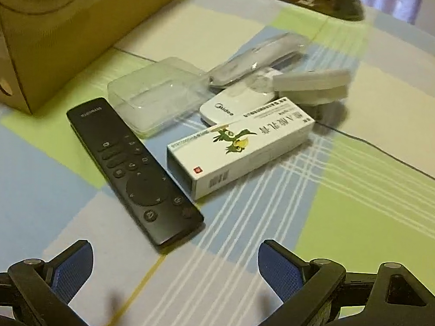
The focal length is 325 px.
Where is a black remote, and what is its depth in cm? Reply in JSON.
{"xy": [132, 171], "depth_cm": 23.5}
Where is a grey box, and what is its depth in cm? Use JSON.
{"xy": [312, 84], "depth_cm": 25.6}
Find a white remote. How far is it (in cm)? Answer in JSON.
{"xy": [225, 112], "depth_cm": 28.0}
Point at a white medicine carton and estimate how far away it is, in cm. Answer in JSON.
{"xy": [238, 149], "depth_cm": 23.4}
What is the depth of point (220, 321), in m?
0.177
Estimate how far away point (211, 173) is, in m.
0.221
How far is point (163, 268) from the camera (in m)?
0.201
